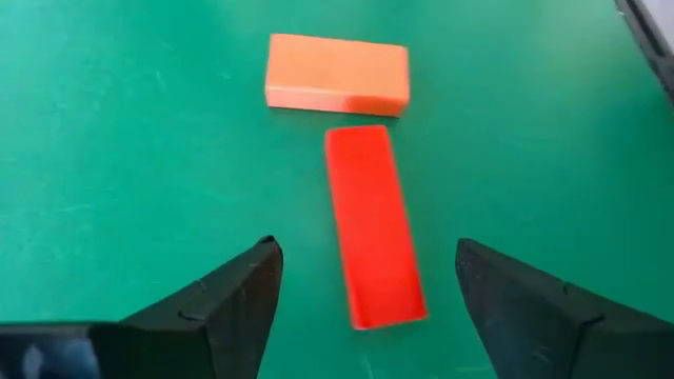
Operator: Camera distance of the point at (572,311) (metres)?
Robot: 0.062m
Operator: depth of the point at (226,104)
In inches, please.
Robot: 5.8in
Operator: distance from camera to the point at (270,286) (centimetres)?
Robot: 9.2cm
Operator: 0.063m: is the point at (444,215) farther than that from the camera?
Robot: yes
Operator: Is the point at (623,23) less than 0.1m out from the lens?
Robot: no
